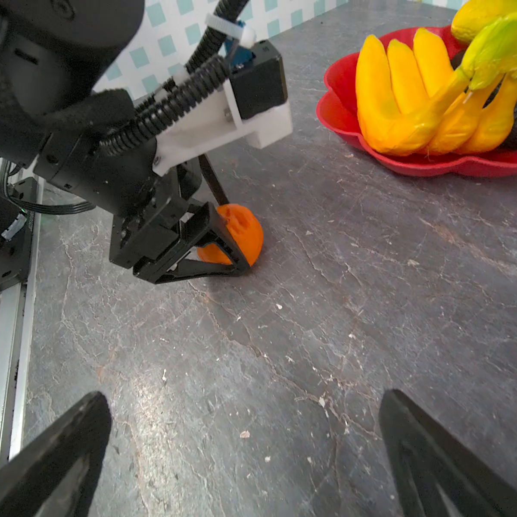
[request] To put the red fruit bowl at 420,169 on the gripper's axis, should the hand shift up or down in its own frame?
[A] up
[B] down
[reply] [A] up
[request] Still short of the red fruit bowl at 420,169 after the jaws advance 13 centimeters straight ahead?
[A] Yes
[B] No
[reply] [A] Yes
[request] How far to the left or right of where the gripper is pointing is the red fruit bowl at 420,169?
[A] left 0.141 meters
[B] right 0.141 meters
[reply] [B] right 0.141 meters
